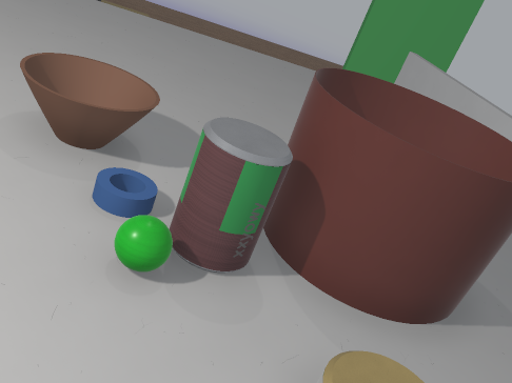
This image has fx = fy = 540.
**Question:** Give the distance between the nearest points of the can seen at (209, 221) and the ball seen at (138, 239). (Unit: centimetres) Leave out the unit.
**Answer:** 1.6

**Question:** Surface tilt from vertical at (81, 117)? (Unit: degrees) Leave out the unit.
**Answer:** 32

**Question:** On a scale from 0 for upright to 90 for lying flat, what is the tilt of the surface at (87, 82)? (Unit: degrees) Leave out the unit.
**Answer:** 33

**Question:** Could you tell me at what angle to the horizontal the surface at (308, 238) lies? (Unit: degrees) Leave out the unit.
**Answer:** 87

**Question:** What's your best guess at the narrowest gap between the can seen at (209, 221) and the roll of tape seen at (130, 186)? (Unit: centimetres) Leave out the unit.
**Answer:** 2.6

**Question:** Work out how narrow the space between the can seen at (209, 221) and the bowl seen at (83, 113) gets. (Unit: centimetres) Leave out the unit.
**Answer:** 9.8

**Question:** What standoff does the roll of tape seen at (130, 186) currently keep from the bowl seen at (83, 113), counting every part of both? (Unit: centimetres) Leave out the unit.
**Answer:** 4.5

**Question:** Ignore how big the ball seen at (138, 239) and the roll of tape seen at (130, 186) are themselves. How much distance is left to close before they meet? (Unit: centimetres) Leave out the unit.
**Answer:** 4.4

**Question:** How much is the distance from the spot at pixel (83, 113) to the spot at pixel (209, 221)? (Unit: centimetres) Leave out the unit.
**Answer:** 17.0

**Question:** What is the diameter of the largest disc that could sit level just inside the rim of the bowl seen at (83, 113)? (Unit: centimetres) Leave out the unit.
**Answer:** 12.7

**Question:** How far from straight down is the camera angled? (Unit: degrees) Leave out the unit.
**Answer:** 65

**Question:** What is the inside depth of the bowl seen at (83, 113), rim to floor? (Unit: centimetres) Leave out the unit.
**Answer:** 5.9

